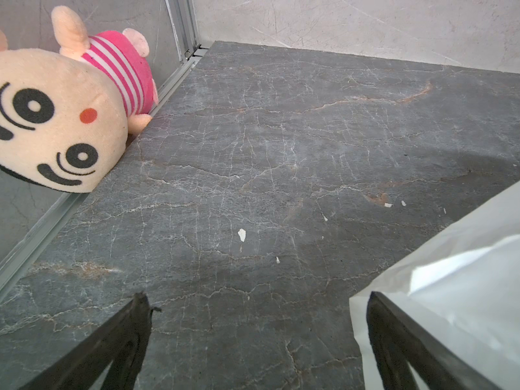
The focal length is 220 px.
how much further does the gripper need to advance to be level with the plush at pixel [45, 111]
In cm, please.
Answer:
10.9 cm ahead.
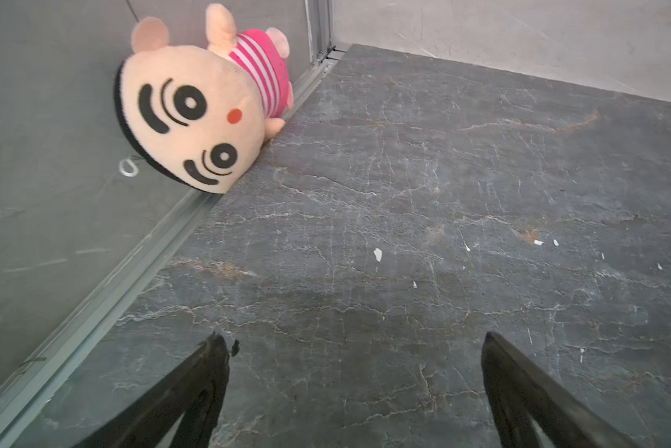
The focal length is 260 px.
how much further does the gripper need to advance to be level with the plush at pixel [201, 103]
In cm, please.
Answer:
14.9 cm ahead.
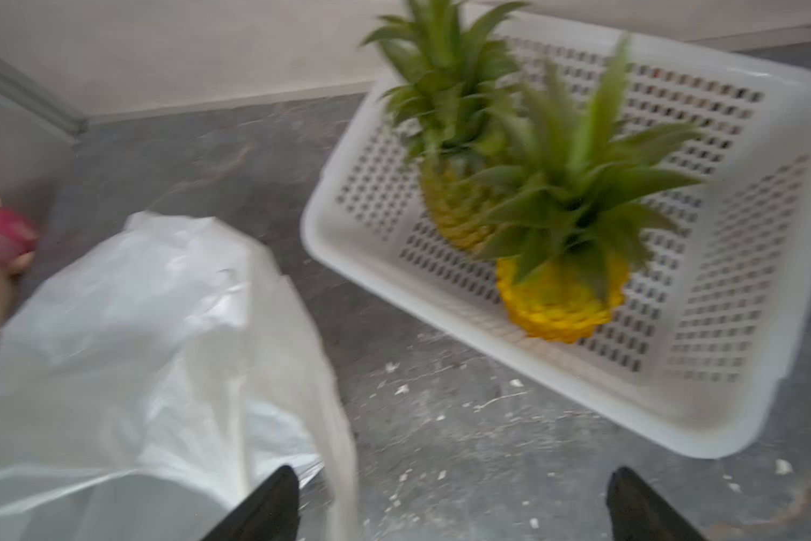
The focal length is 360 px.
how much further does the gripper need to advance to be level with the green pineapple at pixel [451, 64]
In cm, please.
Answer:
17.2 cm ahead.
